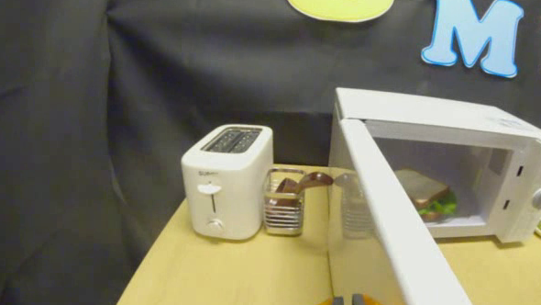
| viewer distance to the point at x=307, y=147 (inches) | 31.7 |
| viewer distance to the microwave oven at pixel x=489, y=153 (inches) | 18.8 |
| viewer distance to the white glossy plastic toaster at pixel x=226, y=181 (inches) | 18.6 |
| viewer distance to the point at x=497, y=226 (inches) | 17.7 |
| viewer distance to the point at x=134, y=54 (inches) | 28.5 |
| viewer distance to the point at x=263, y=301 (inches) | 15.0 |
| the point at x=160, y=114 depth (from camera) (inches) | 31.3 |
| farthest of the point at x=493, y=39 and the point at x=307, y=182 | point at x=493, y=39 |
